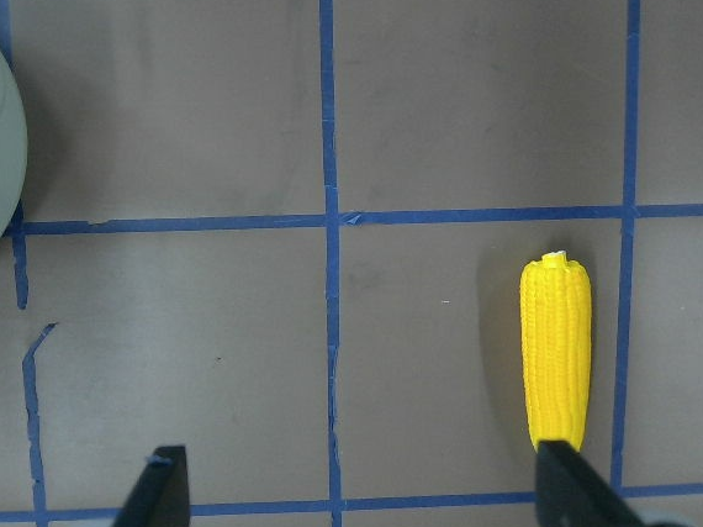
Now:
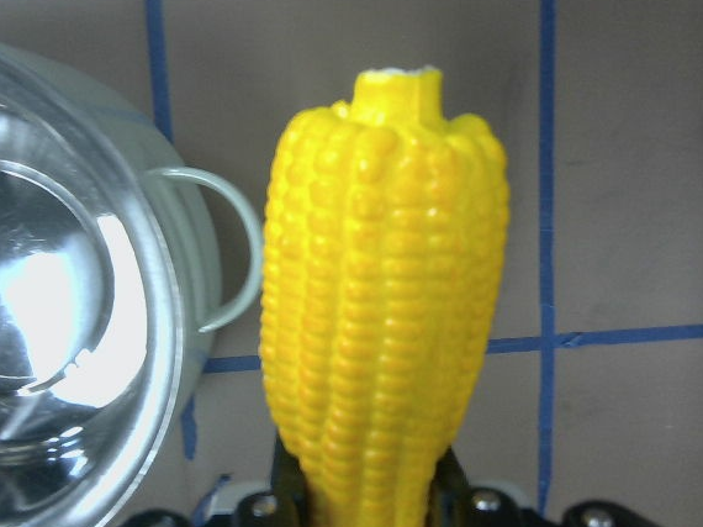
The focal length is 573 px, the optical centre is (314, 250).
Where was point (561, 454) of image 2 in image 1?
[348, 322]
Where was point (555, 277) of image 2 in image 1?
[337, 162]
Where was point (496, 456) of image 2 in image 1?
[289, 319]
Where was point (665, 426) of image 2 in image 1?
[442, 302]
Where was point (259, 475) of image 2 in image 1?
[82, 325]
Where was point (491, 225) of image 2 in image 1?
moved
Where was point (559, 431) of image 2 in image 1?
[345, 300]
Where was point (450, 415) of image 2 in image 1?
moved
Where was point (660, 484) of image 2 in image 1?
[440, 355]
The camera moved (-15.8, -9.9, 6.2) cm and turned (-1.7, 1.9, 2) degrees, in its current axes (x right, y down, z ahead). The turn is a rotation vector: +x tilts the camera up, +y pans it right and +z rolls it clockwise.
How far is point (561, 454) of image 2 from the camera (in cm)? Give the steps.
Match in image 1: (348, 322)
Lens distortion: small
Without the rotation = (348, 322) rotated by (1.7, -1.9, -2) degrees = (331, 304)
Shift in x = 331 - 561 = -230 px
Pixels from centre = 331 - 314 = 17 px
Depth = (focal length · move right - pixels from centre · move ahead) / shift = (573 · (-15.8) - 17 · 6.2) / (-230) = (-9053.4 - 105.4) / (-230) = -9158.8 / (-230) = 39.8 cm
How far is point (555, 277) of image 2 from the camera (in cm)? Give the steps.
Match in image 1: (337, 162)
Lens distortion: small
Without the rotation = (337, 162) rotated by (1.7, -1.9, -2) degrees = (315, 144)
Shift in x = 315 - 555 = -240 px
Pixels from centre = 315 - 314 = 1 px
Depth = (focal length · move right - pixels from centre · move ahead) / shift = (573 · (-15.8) - 1 · 6.2) / (-240) = (-9053.4 - 6.2) / (-240) = -9059.6 / (-240) = 37.7 cm
